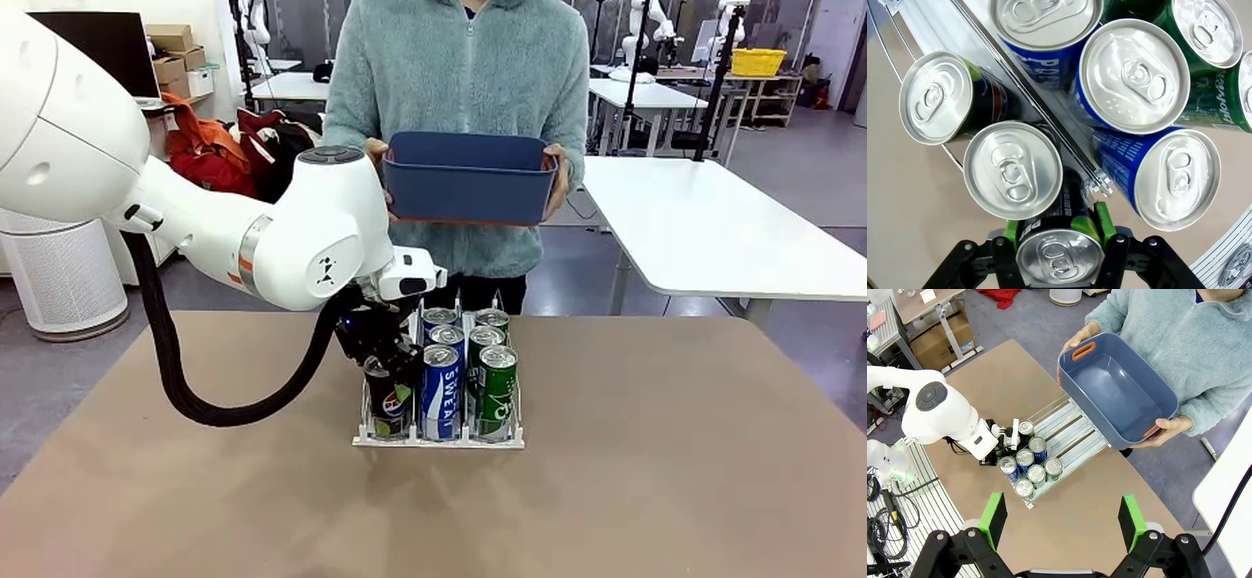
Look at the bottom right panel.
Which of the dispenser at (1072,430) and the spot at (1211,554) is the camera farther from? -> The spot at (1211,554) is further.
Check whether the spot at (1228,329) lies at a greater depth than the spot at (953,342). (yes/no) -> no
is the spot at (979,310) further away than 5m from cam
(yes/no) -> no
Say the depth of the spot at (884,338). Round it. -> Roughly 1.1m.
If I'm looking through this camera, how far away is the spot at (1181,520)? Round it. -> Estimated at 1.6m.
